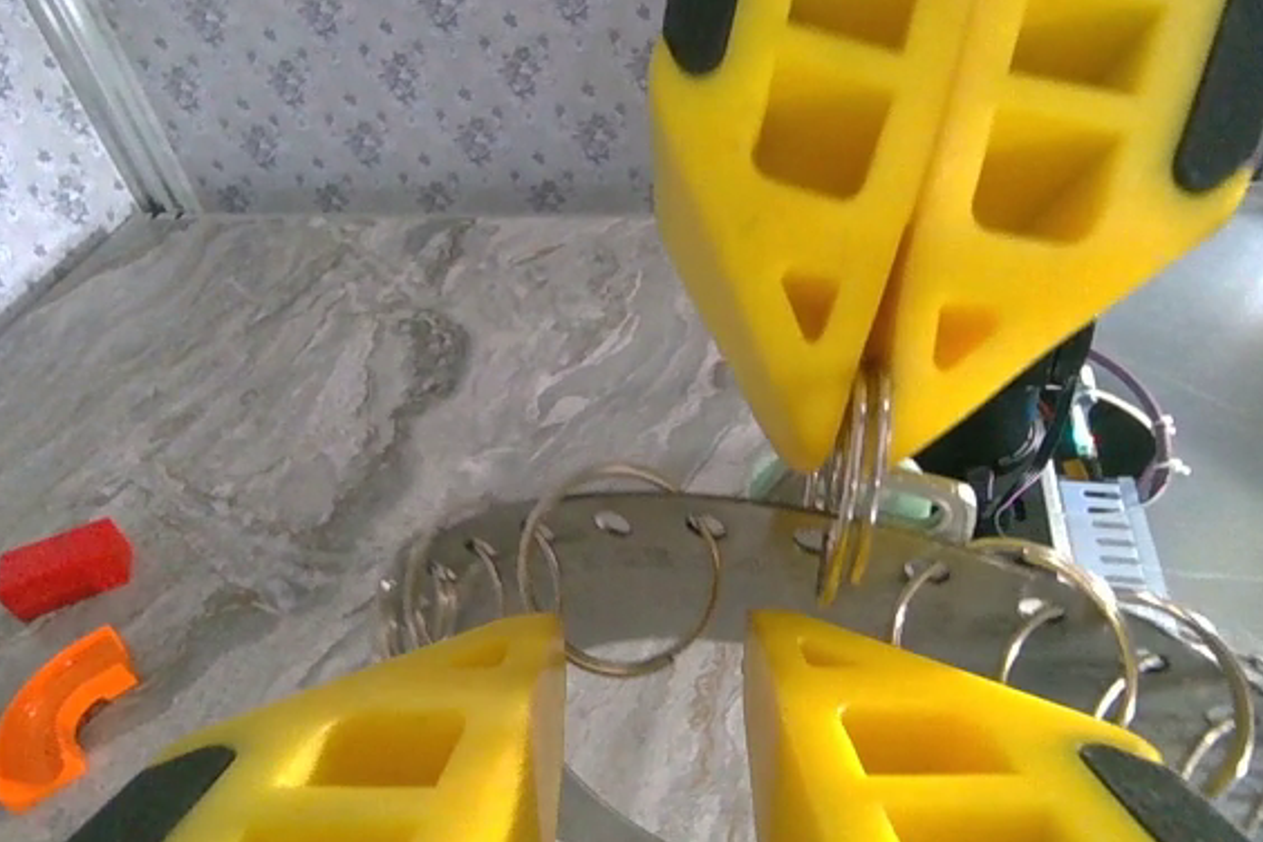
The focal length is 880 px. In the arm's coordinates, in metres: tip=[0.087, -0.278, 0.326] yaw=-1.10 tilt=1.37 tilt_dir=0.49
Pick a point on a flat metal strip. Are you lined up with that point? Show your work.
Flat metal strip: at (773, 567)
Spot straight below the gripper: below the image
Gap right in the image ~ 0.015 m
Gap up in the image ~ 0.015 m
Image right, in the arm's axes = (cos(yaw), sin(yaw)) = (cos(-1.10), sin(-1.10)) = (0.454, -0.891)
Image up, in the arm's axes = (-sin(yaw), cos(yaw)) = (0.891, 0.454)
Move = gap right * image right + gap up * image up = 0.015 * (0.454, -0.891) + 0.015 * (0.891, 0.454) = (0.020, -0.007) m
Target = tip + move = (0.087, -0.278) + (0.020, -0.007) = (0.107, -0.285) m
Distance to move = sqrt(0.020**2 + (-0.007)**2) = 0.021 m
Lined up (within 0.02 m)? 0.021 >= 0.02, so no
